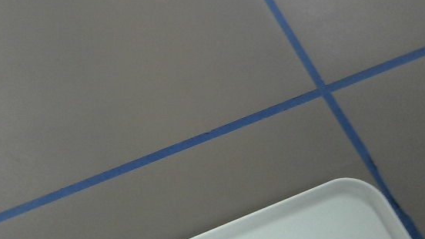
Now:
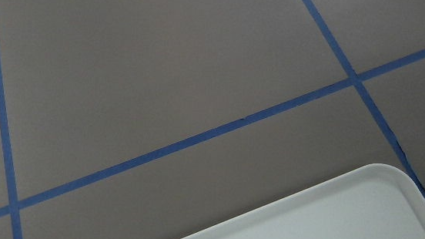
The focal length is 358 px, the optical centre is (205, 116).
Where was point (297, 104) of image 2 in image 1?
[265, 116]
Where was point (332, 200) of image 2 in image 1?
[298, 216]
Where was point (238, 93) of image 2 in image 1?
[205, 106]
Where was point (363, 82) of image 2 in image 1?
[332, 93]
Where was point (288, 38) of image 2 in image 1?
[257, 49]
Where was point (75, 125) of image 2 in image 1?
[41, 141]
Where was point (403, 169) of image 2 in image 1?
[375, 183]
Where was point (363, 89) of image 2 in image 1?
[332, 100]
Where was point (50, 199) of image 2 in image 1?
[13, 218]
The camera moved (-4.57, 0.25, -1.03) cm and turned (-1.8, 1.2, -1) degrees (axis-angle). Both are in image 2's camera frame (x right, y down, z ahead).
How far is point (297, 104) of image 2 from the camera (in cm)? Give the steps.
Same point in image 1: (265, 116)
Lens distortion: small
Corrected for the turn = (265, 116) rotated by (1.8, -1.2, 1) degrees = (257, 106)
Shift in x = 257 − 297 = -40 px
Pixels from centre = 257 − 205 = 52 px
Depth = (focal length × move right − pixels from centre × move ahead) / shift = (358 × (-4.57) − 52 × (-1.03)) / (-40) = (-1636.06 − (-53.56)) / (-40) = -1582.5 / (-40) = 39.6 cm
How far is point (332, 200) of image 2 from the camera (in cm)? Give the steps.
Same point in image 1: (298, 216)
Lens distortion: small
Corrected for the turn = (298, 216) rotated by (1.8, -1.2, 1) degrees = (288, 205)
Shift in x = 288 − 332 = -44 px
Pixels from centre = 288 − 205 = 83 px
Depth = (focal length × move right − pixels from centre × move ahead) / shift = (358 × (-4.57) − 83 × (-1.03)) / (-44) = (-1636.06 − (-85.49)) / (-44) = -1550.57 / (-44) = 35.2 cm
